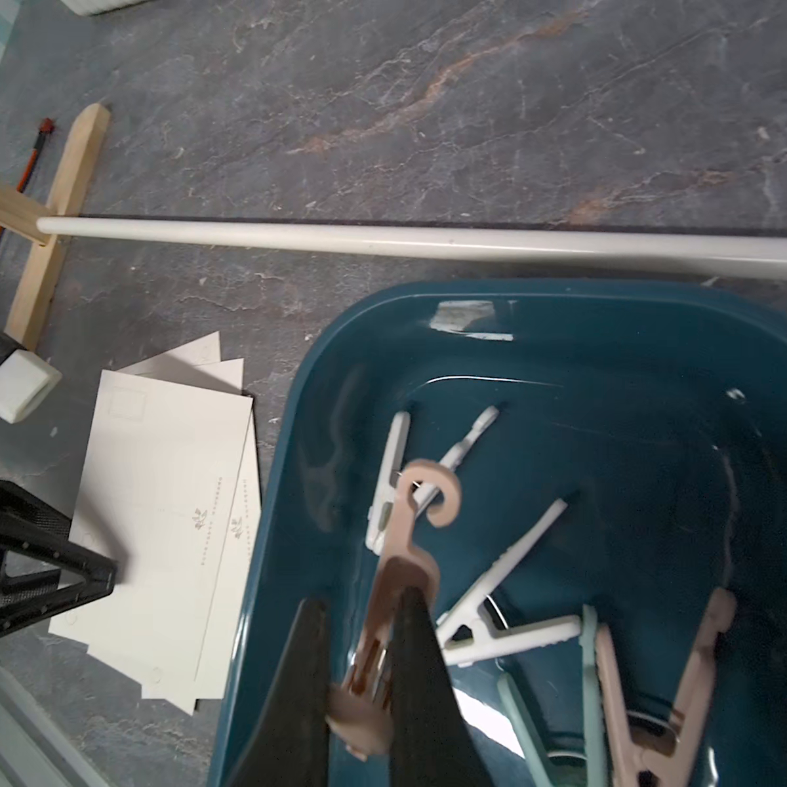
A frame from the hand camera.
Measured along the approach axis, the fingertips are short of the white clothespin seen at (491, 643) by 4.8 cm.
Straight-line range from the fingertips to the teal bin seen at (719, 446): 14.8 cm.
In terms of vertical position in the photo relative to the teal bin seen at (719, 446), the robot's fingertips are further down.
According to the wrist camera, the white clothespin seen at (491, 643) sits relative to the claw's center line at 7.3 cm down.
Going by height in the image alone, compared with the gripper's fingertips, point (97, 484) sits higher.
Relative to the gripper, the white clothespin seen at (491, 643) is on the right.
